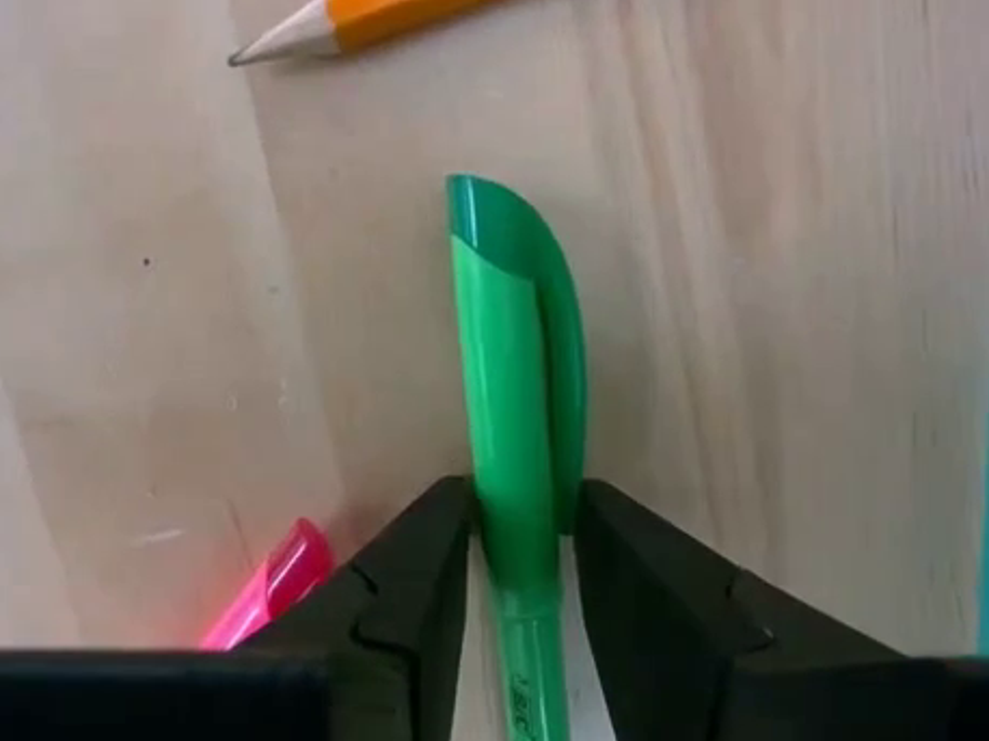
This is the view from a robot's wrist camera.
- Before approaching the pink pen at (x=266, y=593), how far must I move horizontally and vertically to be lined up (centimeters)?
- Left by 3.8 centimeters, down by 0.5 centimeters.
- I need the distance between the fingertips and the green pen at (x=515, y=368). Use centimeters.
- 2.9 centimeters.
